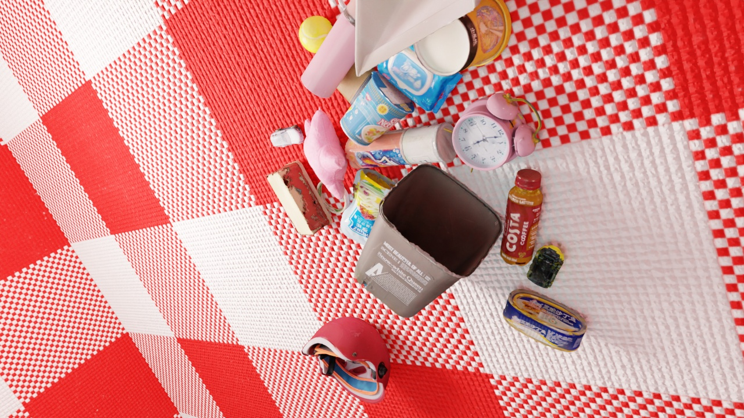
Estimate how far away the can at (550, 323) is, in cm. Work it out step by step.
Edges: (506, 302), (582, 338)
True span across the line of sight ≈ 15.6 cm
Span in pixels = √((582 − 506)² + (338 − 302)²) = 84 px
Focal length ≈ 530 px
Depth = focal length × true span / span in pixels = 530 × 15.6 / 84 = 98.4 cm
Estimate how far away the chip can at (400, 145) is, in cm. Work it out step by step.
Edges: (345, 152), (451, 142)
True span across the line of sight ≈ 19.9 cm
Span in pixels = √((451 − 345)² + (152 − 142)²) = 106 px
Depth = focal length × true span / span in pixels = 530 × 19.9 / 106 = 99.5 cm
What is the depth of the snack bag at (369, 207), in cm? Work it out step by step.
Edges: (379, 173), (346, 236)
True span across the line of sight ≈ 15.1 cm
Span in pixels = √((379 − 346)² + (236 − 173)²) = 71 px
Depth = focal length × true span / span in pixels = 530 × 15.1 / 71 = 112.7 cm
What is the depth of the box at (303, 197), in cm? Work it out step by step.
Edges: (282, 167), (318, 229)
True span across the line of sight ≈ 16.7 cm
Span in pixels = √((318 − 282)² + (229 − 167)²) = 72 px
Depth = focal length × true span / span in pixels = 530 × 16.7 / 72 = 122.9 cm
